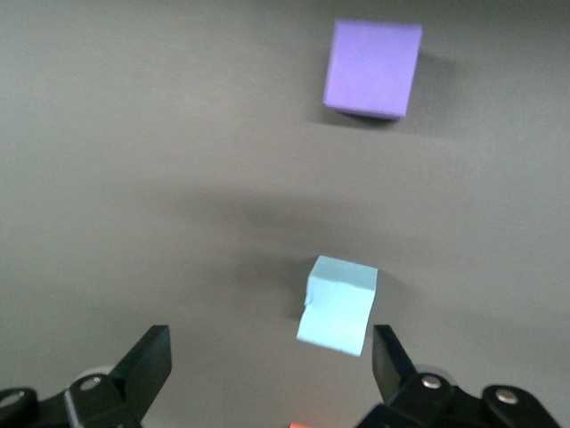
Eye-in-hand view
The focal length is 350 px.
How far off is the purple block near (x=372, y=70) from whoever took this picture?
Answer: ~10.0 inches
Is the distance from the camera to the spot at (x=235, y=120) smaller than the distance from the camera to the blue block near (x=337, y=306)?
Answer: no
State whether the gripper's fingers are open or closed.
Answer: The gripper's fingers are open.
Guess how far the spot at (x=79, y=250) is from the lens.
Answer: ~17.0 inches
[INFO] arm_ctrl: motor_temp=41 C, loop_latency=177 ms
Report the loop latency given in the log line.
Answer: 177 ms
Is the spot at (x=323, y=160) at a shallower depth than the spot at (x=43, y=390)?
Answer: yes
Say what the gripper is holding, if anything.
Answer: Nothing
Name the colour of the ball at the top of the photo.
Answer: It isn't a ball; the object at the top is a purple block.
